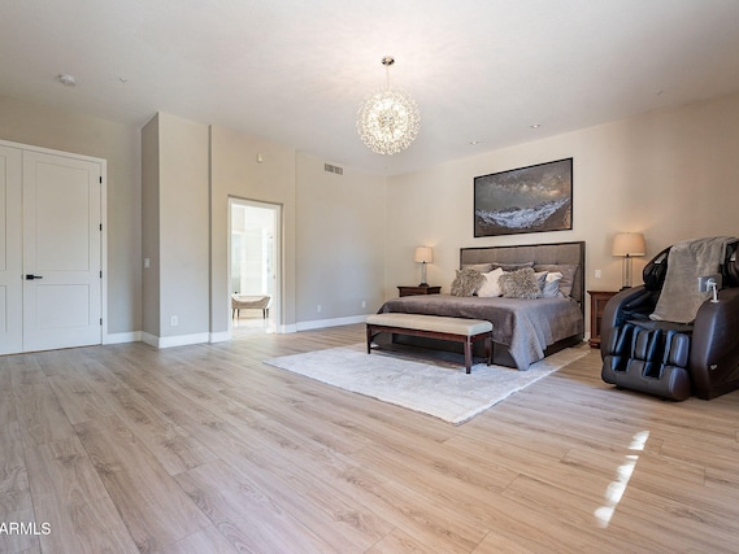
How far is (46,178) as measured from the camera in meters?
4.53

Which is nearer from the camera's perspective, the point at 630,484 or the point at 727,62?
the point at 630,484

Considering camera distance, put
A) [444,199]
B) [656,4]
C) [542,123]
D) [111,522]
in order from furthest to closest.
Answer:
[444,199] > [542,123] > [656,4] > [111,522]

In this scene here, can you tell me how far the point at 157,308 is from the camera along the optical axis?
4768 millimetres

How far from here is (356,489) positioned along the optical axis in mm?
1606

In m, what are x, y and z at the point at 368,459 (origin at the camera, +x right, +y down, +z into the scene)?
(-0.01, 0.93, 1.87)

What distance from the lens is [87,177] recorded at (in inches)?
189

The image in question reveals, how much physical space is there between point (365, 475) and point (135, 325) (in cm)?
479

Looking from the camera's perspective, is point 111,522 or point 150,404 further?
point 150,404

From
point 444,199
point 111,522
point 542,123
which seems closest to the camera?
point 111,522

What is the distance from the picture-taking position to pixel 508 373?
3.45m

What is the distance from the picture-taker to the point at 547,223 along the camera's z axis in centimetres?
544

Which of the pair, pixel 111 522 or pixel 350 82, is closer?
pixel 111 522

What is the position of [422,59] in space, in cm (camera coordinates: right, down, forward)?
(49, -200, 336)

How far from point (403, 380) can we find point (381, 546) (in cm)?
199

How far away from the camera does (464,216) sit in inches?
253

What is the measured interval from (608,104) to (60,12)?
534cm

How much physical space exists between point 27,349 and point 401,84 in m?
5.31

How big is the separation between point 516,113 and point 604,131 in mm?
1383

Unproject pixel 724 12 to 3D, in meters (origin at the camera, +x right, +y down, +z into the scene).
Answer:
(2.64, -1.97, 2.71)

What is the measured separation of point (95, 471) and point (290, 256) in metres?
4.48

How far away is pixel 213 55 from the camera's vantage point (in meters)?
3.35

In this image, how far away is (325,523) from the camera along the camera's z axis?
138 cm
